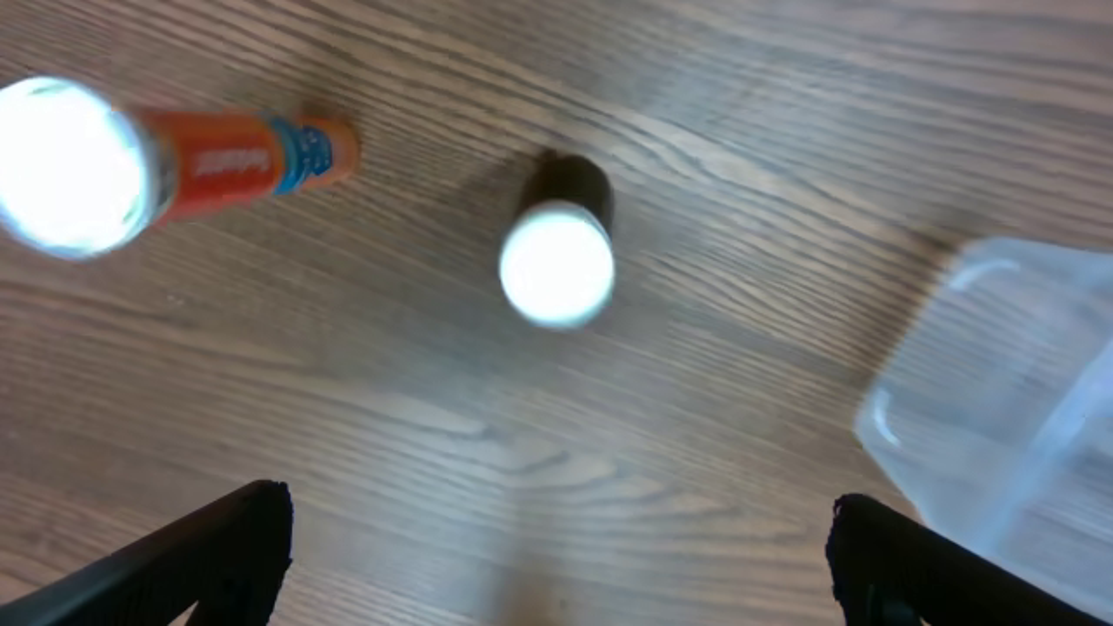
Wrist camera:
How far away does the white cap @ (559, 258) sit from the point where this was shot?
about 5.6 inches

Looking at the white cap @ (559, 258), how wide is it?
about 1.2 inches

